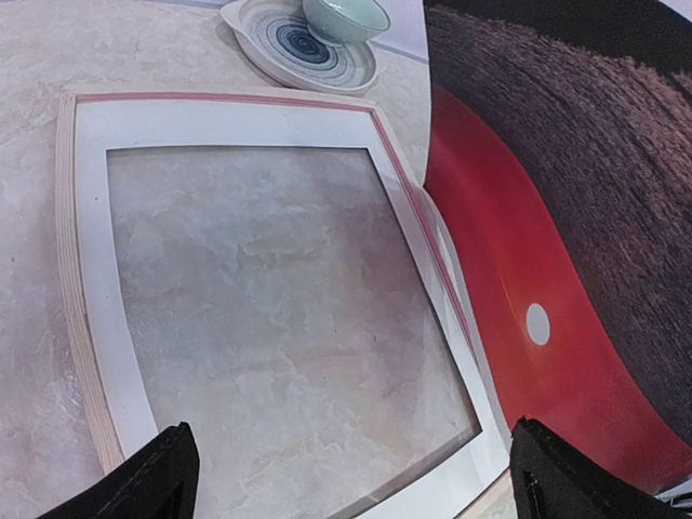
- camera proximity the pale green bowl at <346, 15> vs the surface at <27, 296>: surface at <27, 296>
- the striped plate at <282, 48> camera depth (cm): 38.2
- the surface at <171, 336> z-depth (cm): 22.4
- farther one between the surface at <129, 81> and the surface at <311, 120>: surface at <311, 120>
